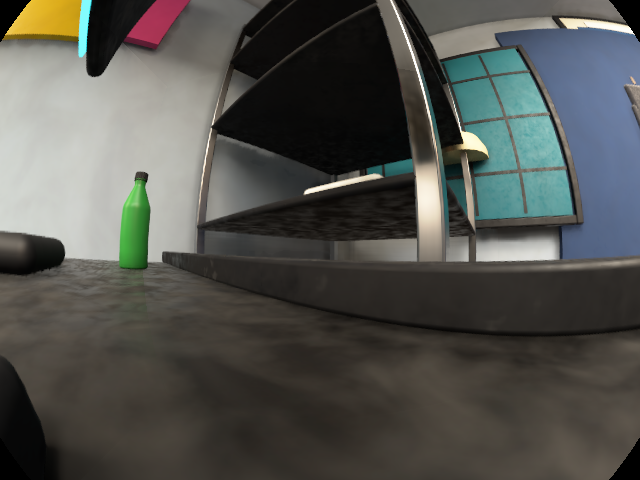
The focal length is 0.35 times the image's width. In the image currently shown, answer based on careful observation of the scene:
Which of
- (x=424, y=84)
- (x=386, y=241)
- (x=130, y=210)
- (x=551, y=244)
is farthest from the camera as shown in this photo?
(x=386, y=241)

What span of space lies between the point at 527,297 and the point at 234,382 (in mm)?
137

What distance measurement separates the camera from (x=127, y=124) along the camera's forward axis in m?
0.64

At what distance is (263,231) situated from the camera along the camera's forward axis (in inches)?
37.53

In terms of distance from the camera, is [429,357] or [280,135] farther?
[280,135]

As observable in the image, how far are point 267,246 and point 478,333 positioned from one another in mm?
1189

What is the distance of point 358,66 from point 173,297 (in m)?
0.75

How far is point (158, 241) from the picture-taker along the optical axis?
2.584ft

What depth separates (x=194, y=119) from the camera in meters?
0.89

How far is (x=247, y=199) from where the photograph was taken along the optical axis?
1134 millimetres

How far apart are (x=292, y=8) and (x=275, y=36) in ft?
0.64

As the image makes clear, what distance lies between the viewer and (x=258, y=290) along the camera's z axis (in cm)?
23.0

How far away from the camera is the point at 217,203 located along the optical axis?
1.00m

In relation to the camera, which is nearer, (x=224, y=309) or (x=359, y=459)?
(x=359, y=459)

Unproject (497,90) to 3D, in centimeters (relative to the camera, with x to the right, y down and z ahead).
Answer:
(112.9, -95.1, 89.8)

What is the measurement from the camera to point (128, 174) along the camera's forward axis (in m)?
0.68

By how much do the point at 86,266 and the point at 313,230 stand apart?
767 millimetres

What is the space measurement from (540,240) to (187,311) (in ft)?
5.08

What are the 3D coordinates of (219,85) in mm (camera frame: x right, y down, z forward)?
(-558, -857, 967)

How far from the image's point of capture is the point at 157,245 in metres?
0.78

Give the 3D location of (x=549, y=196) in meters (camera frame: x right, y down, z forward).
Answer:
(1.231, -0.233, 0.751)

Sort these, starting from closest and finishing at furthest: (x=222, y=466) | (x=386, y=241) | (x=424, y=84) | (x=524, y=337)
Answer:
(x=222, y=466) < (x=524, y=337) < (x=424, y=84) < (x=386, y=241)

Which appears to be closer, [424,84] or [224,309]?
[224,309]
